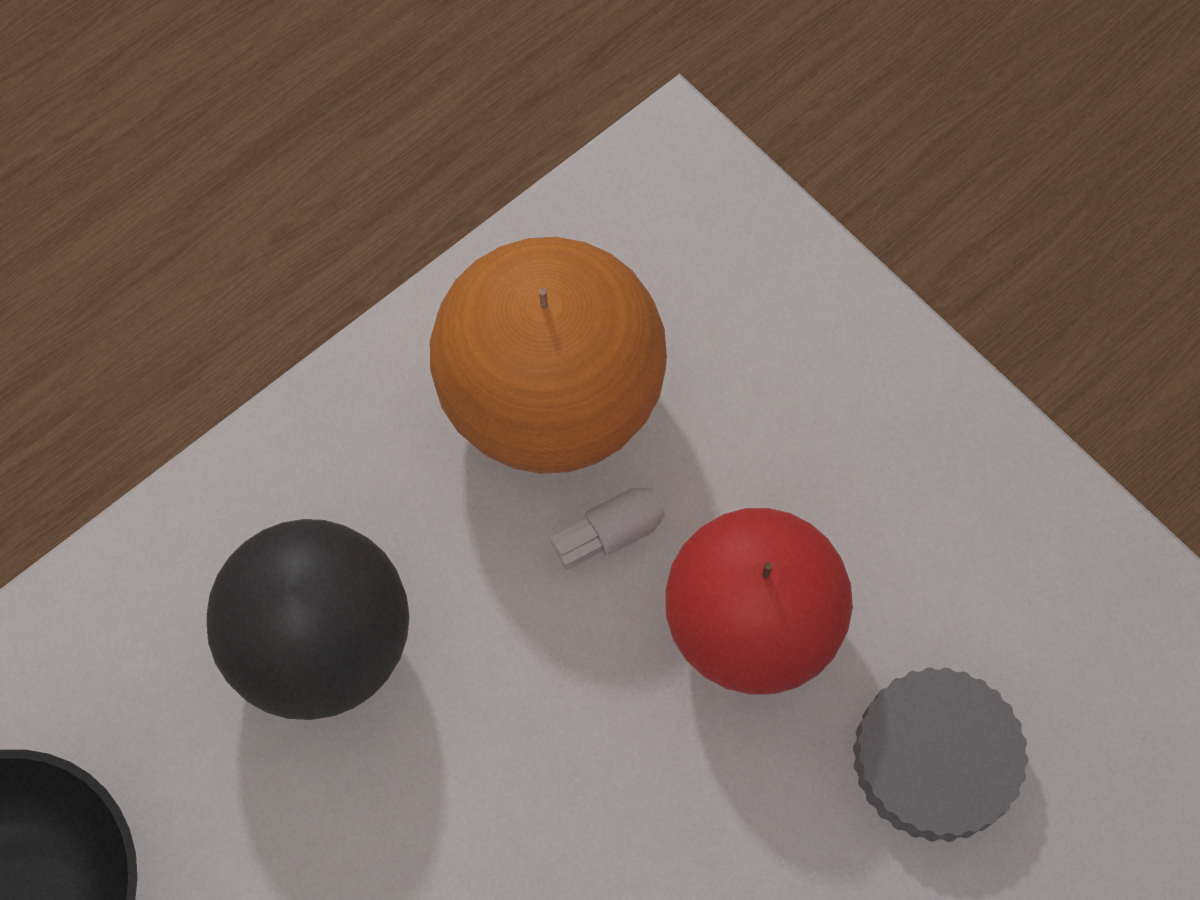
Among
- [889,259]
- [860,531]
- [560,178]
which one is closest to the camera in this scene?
[860,531]

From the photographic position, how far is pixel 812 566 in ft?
1.728

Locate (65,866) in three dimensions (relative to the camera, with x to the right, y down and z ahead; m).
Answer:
(-0.178, 0.139, 0.543)

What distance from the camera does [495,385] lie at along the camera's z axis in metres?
0.538

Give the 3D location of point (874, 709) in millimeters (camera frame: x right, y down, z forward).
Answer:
(93, 88, 550)

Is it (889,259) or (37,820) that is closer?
(37,820)

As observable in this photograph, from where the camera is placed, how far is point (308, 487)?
1.958 ft

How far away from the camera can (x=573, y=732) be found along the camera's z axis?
562mm

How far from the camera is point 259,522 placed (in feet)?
1.942

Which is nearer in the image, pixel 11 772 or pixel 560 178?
pixel 11 772

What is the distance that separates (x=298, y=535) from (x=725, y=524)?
0.458ft

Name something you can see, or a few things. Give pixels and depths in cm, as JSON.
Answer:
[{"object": "plug", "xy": [609, 527], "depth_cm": 57.5}, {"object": "ball", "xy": [307, 619], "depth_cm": 51.1}]

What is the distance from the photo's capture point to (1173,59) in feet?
5.071

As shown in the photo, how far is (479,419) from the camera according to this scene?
0.547m

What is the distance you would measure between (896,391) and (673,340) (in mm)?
86

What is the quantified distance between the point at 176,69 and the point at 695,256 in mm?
1059

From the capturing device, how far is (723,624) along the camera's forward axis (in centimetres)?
52.2

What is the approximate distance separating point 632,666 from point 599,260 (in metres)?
0.142
